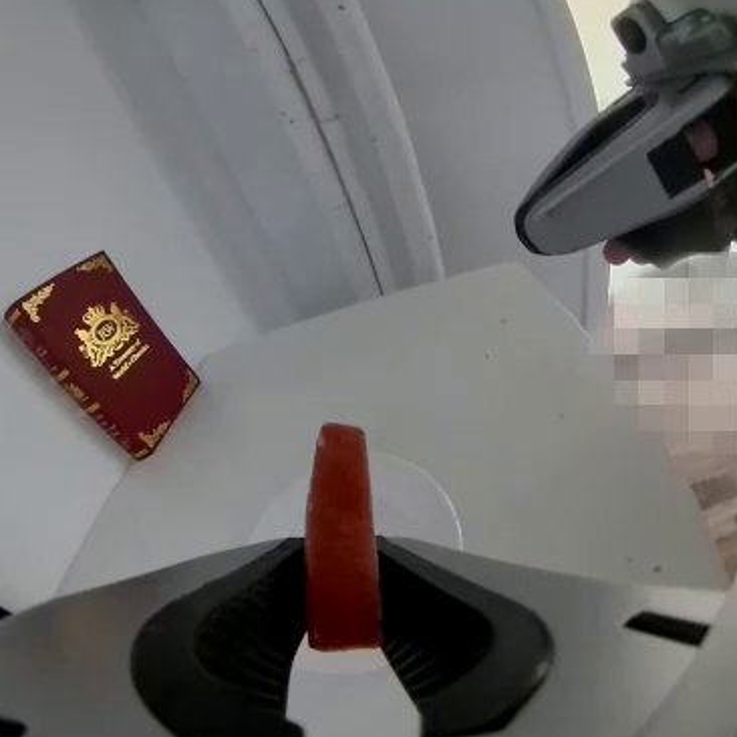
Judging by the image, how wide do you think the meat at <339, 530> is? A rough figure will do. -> Approximately 2 centimetres.
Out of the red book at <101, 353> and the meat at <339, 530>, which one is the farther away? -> The red book.
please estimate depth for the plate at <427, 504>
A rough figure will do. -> Approximately 19 centimetres.
